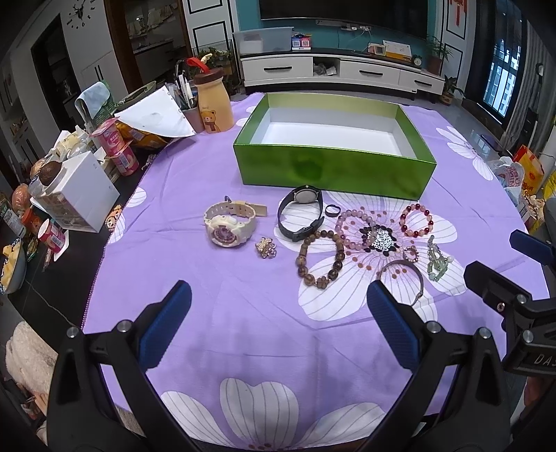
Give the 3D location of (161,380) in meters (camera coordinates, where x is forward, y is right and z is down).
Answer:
(0.156, -0.127, 0.174)

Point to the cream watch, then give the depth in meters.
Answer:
(229, 224), 0.230 meters

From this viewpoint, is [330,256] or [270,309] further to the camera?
[330,256]

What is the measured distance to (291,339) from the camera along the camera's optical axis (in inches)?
7.33

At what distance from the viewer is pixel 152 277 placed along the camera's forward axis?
234 mm

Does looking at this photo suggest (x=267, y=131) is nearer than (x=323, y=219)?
No

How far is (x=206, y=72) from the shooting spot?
0.340 m

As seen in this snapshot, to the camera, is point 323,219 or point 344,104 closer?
point 323,219

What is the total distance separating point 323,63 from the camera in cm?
149.6

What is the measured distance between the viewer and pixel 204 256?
250 millimetres

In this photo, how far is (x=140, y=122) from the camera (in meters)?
0.362

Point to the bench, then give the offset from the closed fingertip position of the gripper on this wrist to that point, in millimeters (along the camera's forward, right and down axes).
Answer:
[243, 306], offset (80, -37, 56)

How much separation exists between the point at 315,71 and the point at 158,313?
2.026 m

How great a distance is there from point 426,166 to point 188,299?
29.5 cm

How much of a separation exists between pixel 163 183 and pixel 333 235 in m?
0.297

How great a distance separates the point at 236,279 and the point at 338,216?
0.494 ft

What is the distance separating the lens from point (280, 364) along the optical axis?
171mm

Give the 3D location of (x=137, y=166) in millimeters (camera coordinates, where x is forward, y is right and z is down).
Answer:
(393, -316, -121)

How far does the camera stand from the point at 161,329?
0.071 meters
